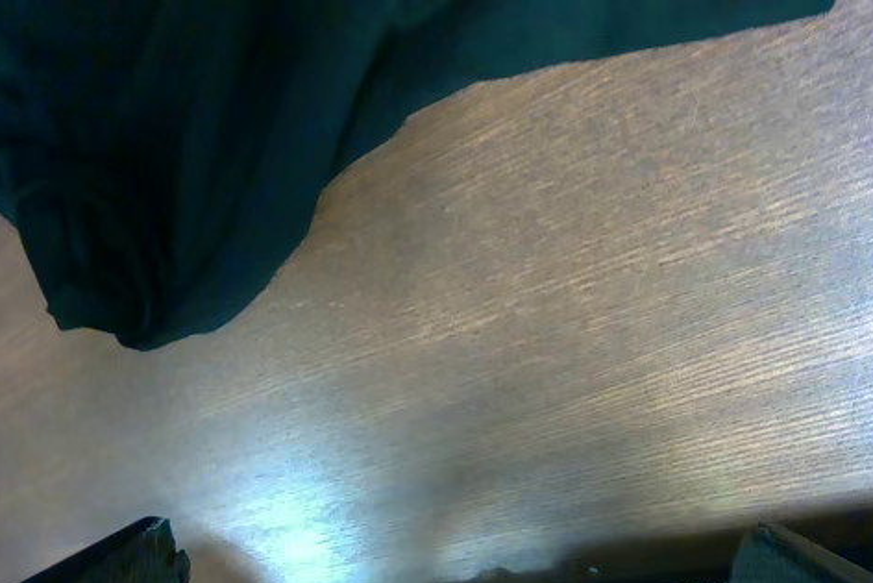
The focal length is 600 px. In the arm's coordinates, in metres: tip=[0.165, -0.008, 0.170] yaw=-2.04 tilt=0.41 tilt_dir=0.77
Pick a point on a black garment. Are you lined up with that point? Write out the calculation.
Black garment: pixel (152, 123)
Spot straight below the gripper: (620, 297)
Error right in the picture ≈ -0.239 m
Error up in the picture ≈ 0.073 m
Picture right, in the arm's axes = (cos(yaw), sin(yaw)) = (cos(-2.04), sin(-2.04)) = (-0.452, -0.892)
Picture up, in the arm's axes = (-sin(yaw), cos(yaw)) = (0.892, -0.452)
Move = error right × picture right + error up × picture up = -0.239 × (-0.452, -0.892) + 0.073 × (0.892, -0.452) = (0.173, 0.180) m
New position = tip + move = (0.165, -0.008) + (0.173, 0.180) = (0.338, 0.172) m
Distance to move = √(0.173² + 0.180²) = 0.250 m
Lined up (within 0.02 m)? 0.250 ≥ 0.02, so no
